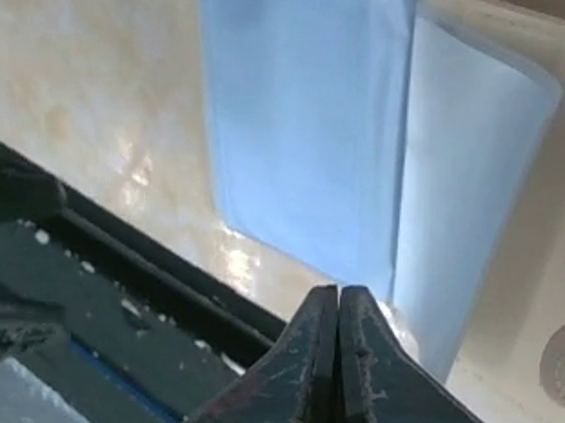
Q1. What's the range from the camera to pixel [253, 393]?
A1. approx. 9.5 centimeters

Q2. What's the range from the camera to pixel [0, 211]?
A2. approx. 22.3 centimeters

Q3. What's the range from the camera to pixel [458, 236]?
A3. approx. 19.6 centimeters

